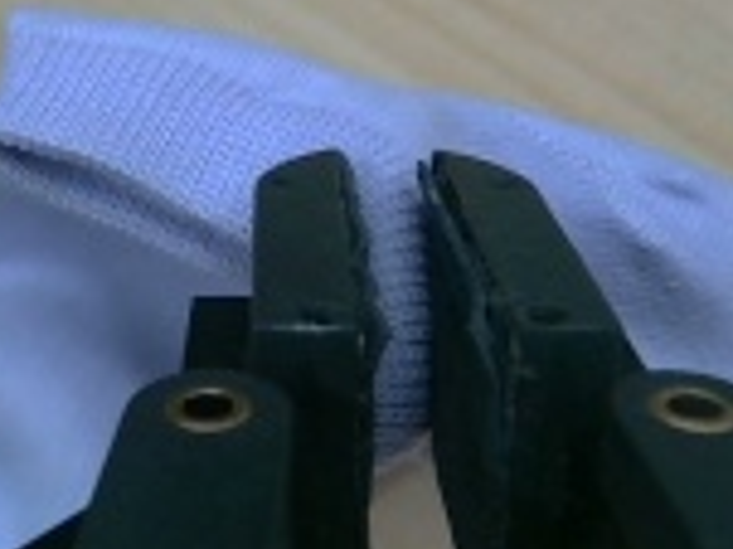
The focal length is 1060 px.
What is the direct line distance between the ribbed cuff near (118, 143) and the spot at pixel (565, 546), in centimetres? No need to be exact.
Approximately 6 cm.

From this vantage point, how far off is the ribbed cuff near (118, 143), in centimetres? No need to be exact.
Approximately 11 cm.

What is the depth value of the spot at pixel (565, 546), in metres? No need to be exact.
Approximately 0.08 m.

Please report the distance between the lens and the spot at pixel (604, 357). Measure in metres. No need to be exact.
Approximately 0.08 m.

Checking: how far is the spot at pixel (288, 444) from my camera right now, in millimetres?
Approximately 66 mm.

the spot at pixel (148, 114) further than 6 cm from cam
Yes.

